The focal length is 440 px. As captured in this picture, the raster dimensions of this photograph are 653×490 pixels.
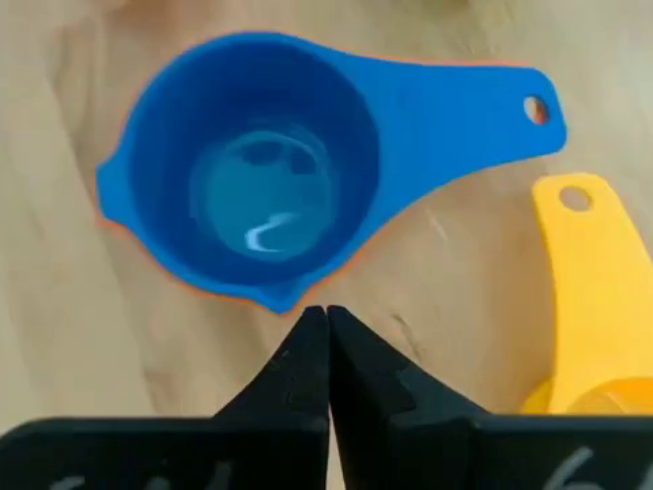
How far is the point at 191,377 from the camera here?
6.89 inches

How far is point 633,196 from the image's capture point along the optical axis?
0.633 feet

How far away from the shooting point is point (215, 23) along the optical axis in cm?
19.5

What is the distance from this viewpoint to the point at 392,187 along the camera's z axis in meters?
0.138

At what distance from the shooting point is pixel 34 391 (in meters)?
0.171

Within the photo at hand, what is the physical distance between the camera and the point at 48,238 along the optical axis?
17.9 centimetres

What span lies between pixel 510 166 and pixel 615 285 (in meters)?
0.061

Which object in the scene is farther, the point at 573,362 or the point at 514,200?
the point at 514,200

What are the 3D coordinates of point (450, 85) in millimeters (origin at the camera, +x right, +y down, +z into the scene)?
(40, -51, 146)

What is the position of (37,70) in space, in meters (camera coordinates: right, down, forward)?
(-0.132, -0.080, 0.189)

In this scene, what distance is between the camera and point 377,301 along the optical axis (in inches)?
7.19

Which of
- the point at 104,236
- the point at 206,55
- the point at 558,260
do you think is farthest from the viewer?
the point at 104,236

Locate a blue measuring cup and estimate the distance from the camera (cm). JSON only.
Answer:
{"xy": [252, 169], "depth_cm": 17.5}

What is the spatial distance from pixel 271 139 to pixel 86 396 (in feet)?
0.424

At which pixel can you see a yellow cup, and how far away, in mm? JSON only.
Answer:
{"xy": [597, 300], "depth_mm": 156}

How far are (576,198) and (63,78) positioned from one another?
22.0 cm

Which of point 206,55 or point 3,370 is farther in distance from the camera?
point 3,370

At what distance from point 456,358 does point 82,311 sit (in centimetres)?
15.5

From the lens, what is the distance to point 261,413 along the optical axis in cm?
5.7
